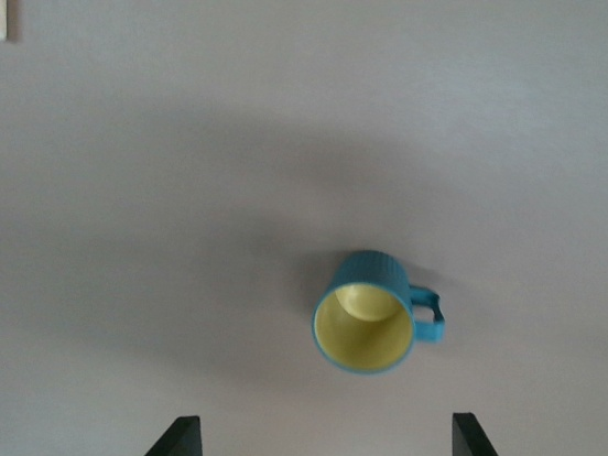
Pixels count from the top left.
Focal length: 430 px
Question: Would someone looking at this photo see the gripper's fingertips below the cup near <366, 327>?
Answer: Yes

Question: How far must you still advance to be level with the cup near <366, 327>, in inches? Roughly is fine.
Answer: Roughly 10 in

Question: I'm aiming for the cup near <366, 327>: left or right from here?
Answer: Right

